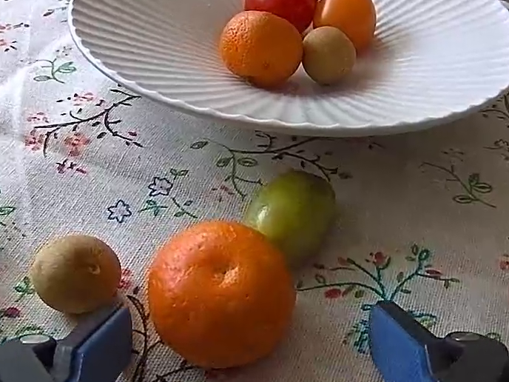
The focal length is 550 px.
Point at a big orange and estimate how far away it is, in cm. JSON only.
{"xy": [218, 283], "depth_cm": 13.8}
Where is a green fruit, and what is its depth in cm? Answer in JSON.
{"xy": [292, 209], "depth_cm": 17.1}
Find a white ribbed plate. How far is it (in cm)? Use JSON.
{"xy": [149, 15], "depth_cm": 25.3}
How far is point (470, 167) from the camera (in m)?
0.219
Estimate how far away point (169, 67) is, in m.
0.223
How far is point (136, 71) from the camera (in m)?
0.202
